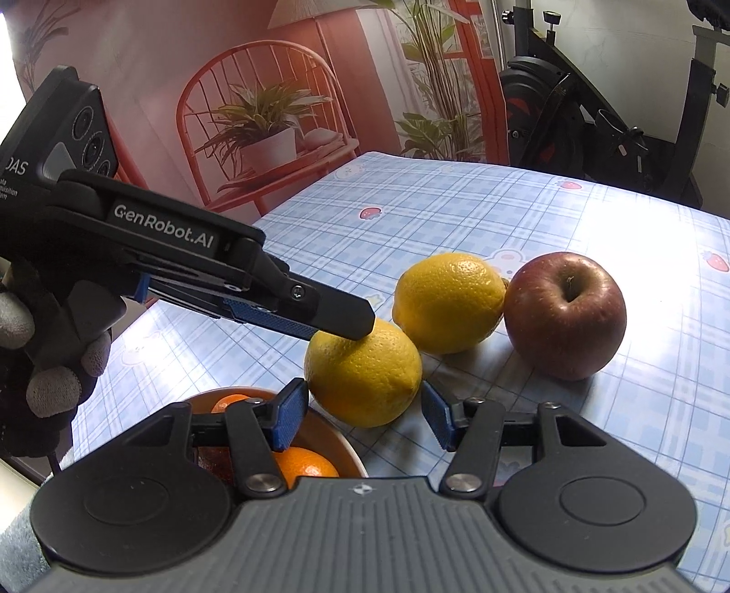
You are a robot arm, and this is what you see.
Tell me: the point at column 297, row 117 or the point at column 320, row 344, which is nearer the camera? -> The point at column 320, row 344
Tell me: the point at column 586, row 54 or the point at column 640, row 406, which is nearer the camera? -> The point at column 640, row 406
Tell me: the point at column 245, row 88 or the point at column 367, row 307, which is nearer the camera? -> The point at column 367, row 307
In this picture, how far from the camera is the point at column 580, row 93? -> Around 67.5 cm
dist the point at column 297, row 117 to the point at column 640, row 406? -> Around 85.0 cm
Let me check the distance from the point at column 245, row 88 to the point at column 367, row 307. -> Around 76.8 cm
